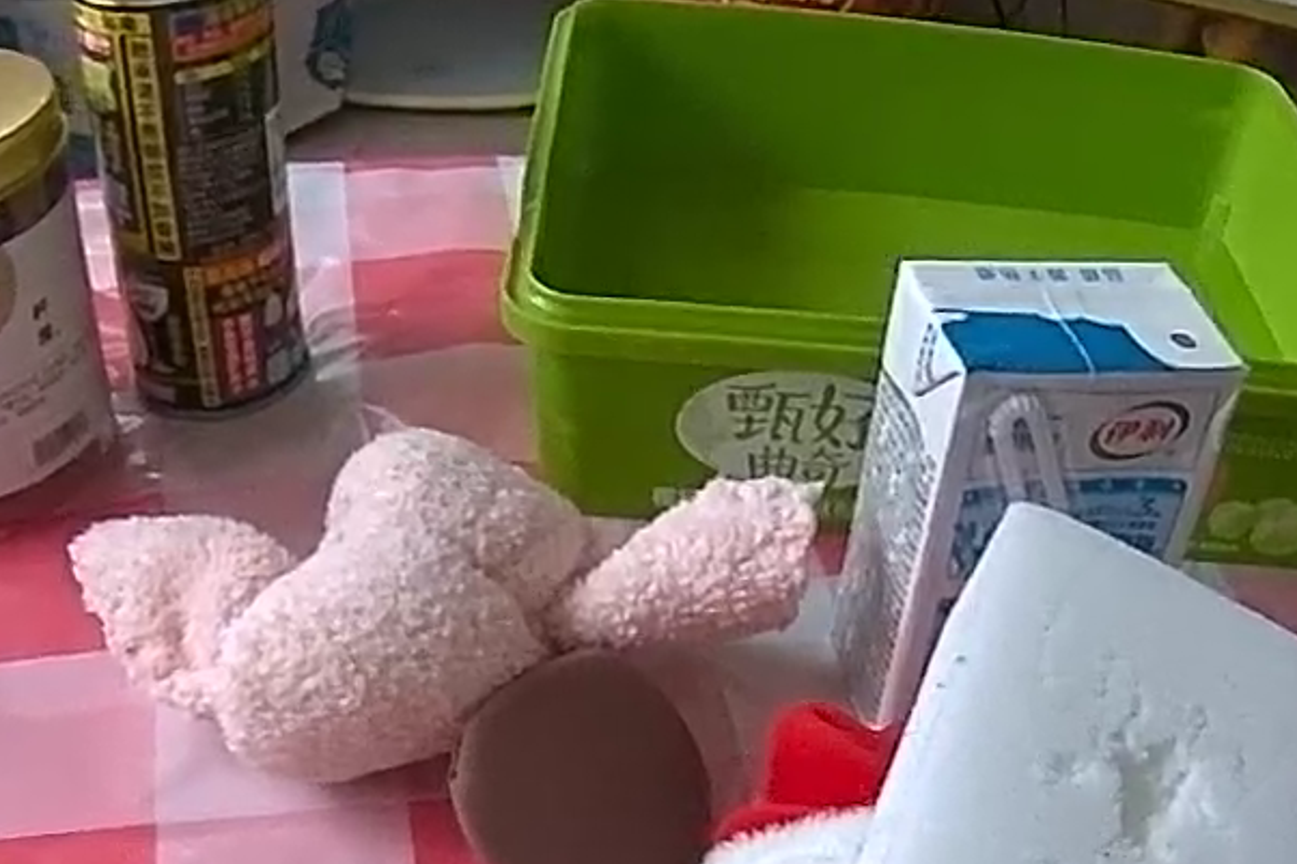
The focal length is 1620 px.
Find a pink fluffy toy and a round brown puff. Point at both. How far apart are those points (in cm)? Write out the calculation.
Pink fluffy toy: at (375, 589), depth: about 31.7 cm
Round brown puff: at (580, 783), depth: about 32.5 cm
Gap across the image: about 5.6 cm
Depth gap = 32.5 - 31.7 = 0.8 cm
Distance = sqrt(gap across the image^2 + depth gap^2) = sqrt(5.6^2 + 0.8^2) = 5.7 cm
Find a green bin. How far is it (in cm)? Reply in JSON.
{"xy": [938, 201], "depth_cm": 54.5}
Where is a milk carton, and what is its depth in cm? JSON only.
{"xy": [1046, 438], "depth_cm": 29.9}
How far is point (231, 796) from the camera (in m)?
0.347
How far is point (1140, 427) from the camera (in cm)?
30.3
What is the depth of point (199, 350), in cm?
43.2
